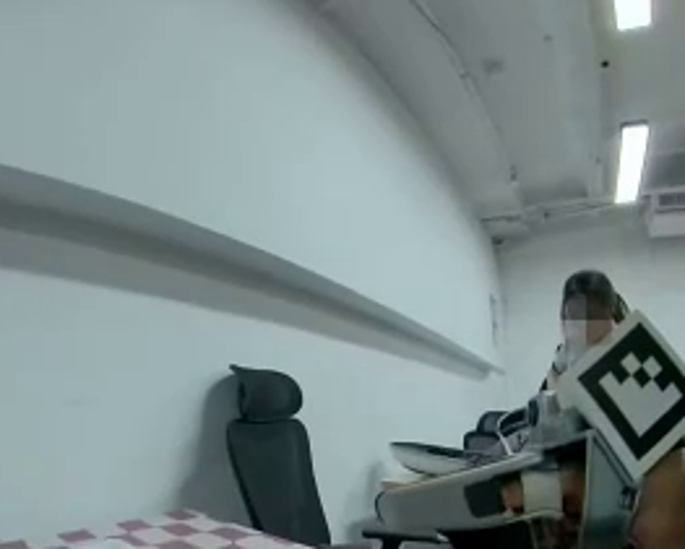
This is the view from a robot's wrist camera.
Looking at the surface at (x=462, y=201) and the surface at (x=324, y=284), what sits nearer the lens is the surface at (x=324, y=284).
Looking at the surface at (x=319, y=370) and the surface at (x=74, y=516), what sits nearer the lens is the surface at (x=74, y=516).
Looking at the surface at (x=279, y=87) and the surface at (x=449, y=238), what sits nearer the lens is the surface at (x=279, y=87).
